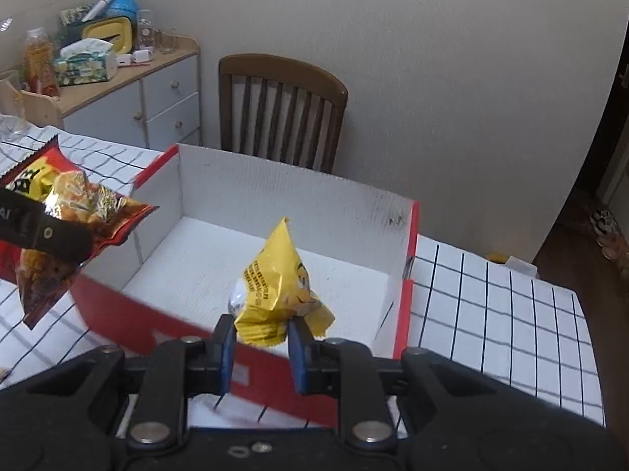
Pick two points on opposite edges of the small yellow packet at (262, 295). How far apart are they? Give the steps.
Physical size ≈ 3.5 cm
Edges: (229, 311), (307, 274)
Size in pixels = √((307 - 229)² + (311 - 274)²) = 86 px
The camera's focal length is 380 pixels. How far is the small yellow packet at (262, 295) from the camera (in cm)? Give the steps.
Distance from the camera = focal length × physical size / size in pixels = 380 × 3.5 / 86 = 15.5 cm
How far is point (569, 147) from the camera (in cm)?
82.3
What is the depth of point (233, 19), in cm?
102.2
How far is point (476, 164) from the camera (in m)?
1.001
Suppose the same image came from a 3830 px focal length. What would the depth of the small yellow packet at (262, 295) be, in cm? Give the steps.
Distance from the camera = focal length × physical size / size in pixels = 3830 × 3.5 / 86 = 155.9 cm
